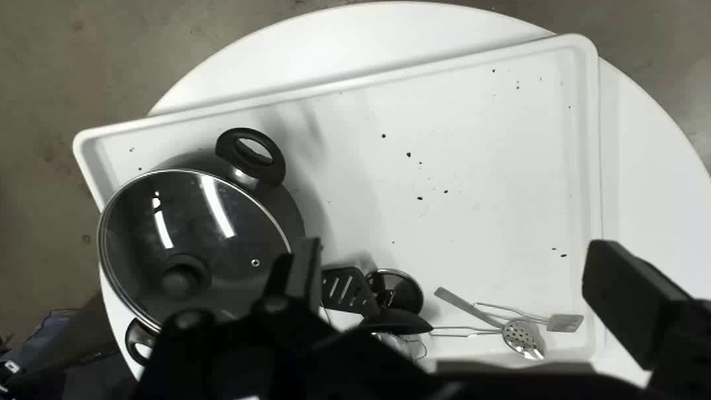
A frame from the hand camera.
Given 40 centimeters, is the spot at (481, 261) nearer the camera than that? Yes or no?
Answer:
No
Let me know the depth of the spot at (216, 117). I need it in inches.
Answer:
24.2 inches
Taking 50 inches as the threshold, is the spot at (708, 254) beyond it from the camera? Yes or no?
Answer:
No
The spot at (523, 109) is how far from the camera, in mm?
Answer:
563 millimeters
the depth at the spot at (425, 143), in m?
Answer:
0.595 meters
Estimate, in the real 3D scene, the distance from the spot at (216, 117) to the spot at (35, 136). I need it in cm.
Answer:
118.0 centimeters
